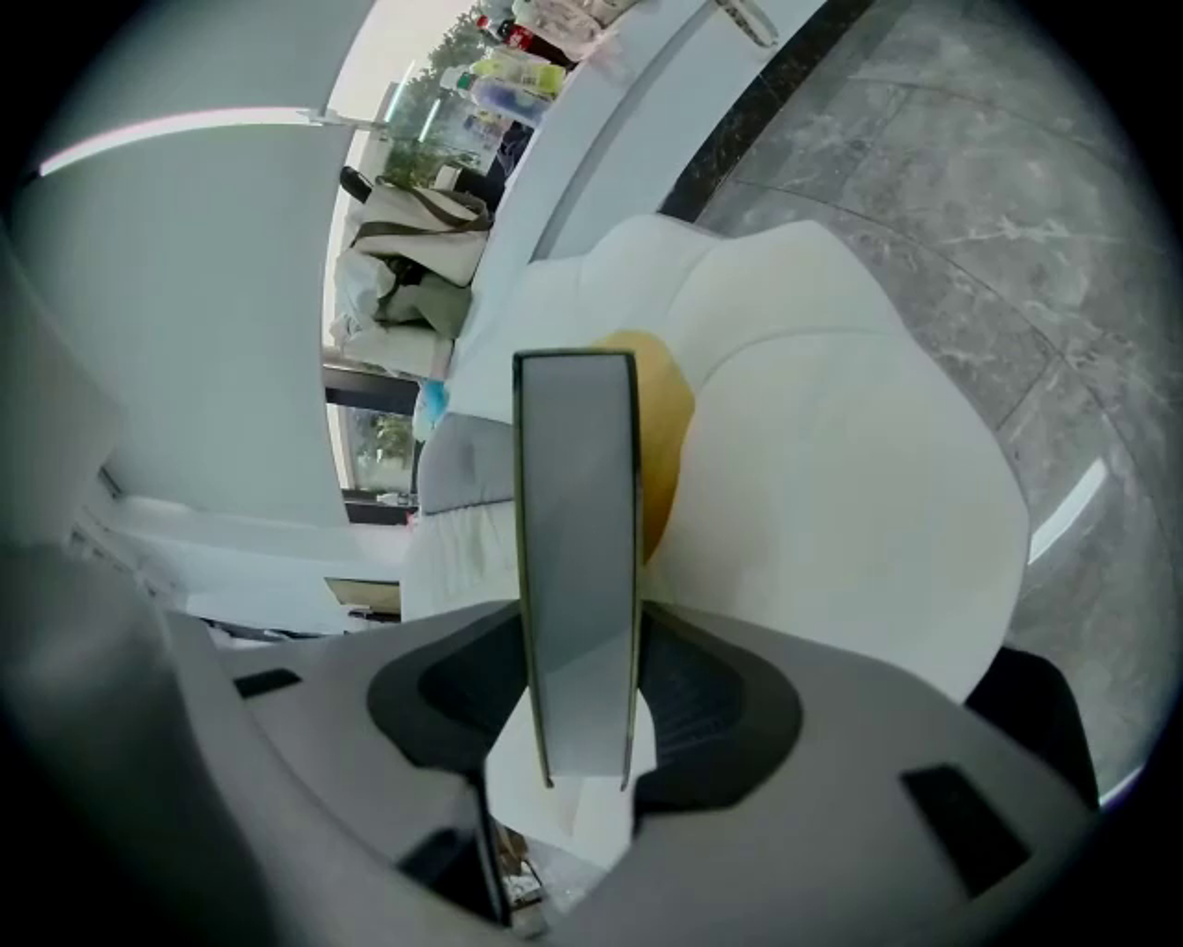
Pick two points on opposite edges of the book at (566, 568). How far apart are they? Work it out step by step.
True size ~ 3.7 cm
Edges: (520, 569), (637, 567)
Apparent size = sqrt((637 - 520)**2 + (569 - 567)**2) = 117 px
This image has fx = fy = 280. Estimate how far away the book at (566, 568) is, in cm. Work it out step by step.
Distance = focal length * true size / apparent size = 280 * 3.7 / 117 = 8.9 cm
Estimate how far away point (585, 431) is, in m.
0.086
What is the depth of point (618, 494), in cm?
8.6
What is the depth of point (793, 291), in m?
0.150
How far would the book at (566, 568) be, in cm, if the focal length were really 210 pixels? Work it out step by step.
Distance = focal length * true size / apparent size = 210 * 3.7 / 117 = 6.6 cm
